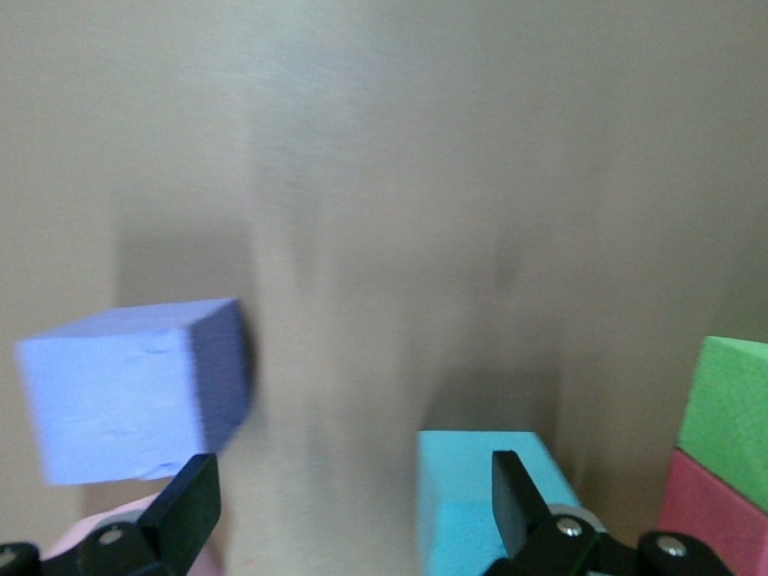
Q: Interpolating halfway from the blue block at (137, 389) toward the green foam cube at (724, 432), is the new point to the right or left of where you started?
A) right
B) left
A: A
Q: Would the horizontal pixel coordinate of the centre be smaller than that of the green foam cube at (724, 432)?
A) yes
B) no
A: A
